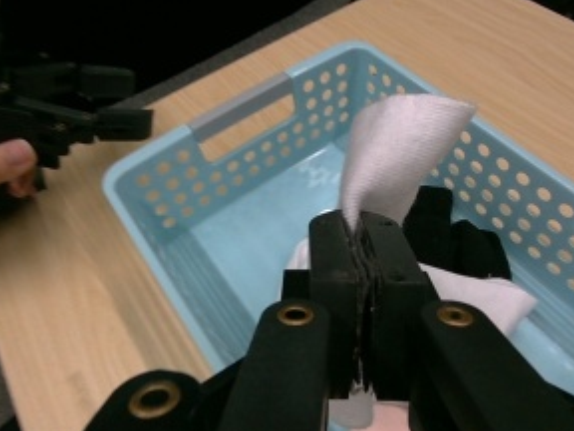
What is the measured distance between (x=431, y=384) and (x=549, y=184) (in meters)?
0.216

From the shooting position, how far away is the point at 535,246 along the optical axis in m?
0.269

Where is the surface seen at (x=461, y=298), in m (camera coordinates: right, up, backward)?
(0.103, -0.049, -0.248)

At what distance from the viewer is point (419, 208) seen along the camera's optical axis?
0.307 metres

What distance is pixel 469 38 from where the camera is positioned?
0.439 m

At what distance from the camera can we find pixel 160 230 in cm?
31.9

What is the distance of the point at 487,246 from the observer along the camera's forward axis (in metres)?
0.273

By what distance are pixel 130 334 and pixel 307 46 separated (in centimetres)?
33.1

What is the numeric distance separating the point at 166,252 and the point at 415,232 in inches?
6.93

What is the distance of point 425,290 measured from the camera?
0.075 meters

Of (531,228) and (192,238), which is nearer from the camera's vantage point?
(531,228)

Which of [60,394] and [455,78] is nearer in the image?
[60,394]

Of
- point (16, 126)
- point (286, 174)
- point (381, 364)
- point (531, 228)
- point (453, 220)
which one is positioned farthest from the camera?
point (286, 174)

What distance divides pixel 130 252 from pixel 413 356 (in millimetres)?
299

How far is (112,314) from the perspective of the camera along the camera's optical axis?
0.310 meters

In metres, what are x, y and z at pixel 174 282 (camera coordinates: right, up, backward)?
(-0.060, -0.036, -0.237)

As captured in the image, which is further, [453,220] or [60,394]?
[453,220]

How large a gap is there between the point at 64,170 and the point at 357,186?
0.355 meters

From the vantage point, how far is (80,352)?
0.297 meters

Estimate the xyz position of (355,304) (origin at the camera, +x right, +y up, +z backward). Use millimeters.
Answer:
(13, -16, -78)

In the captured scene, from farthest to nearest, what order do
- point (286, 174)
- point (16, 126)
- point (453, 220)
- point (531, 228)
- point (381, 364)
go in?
1. point (286, 174)
2. point (453, 220)
3. point (16, 126)
4. point (531, 228)
5. point (381, 364)

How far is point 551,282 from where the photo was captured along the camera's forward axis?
10.72 inches

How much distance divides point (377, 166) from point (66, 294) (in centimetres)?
28.8
